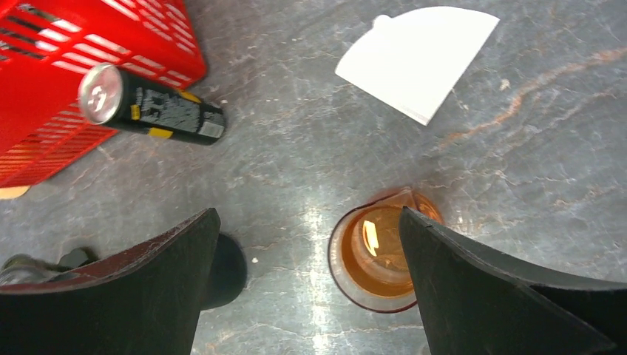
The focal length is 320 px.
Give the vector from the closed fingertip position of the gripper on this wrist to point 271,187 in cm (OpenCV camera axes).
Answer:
(-4.6, -0.7, 23.1)

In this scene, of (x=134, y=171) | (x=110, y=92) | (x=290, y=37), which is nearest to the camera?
(x=110, y=92)

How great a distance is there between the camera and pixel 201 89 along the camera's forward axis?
422mm

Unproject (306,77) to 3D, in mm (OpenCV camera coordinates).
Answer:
(-7, -117, 369)

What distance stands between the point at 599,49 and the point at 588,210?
5.48 inches

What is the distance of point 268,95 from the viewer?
0.387m

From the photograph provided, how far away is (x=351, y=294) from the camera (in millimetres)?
216

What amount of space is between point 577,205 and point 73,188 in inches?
25.84

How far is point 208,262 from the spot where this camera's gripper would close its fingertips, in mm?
48

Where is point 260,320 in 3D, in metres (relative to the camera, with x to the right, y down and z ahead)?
(-0.062, 0.171, 0.380)

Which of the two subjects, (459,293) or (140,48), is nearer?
(459,293)

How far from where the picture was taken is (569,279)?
0.228ft

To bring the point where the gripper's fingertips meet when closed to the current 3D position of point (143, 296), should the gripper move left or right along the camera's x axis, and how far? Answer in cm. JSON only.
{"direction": "left", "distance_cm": 4.2}

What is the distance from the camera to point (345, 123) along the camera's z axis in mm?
351

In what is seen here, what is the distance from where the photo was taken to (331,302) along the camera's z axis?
0.350 m

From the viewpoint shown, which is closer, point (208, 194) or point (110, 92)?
point (110, 92)

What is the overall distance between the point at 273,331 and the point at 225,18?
1.304 feet

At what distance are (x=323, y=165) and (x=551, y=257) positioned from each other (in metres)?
0.231

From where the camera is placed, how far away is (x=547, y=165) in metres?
0.284

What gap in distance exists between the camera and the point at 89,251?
1.603 ft

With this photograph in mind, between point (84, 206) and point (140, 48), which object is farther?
point (84, 206)

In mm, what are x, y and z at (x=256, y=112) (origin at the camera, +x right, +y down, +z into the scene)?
(-68, -80, 391)

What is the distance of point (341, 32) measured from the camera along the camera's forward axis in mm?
356

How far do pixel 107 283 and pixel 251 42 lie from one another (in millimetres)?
381

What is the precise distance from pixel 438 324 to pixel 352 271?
12.9 centimetres

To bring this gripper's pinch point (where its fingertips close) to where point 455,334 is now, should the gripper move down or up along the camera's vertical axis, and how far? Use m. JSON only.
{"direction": "down", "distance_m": 0.029}

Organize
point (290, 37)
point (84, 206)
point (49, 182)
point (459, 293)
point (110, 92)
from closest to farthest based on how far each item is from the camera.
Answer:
point (459, 293) → point (110, 92) → point (290, 37) → point (84, 206) → point (49, 182)
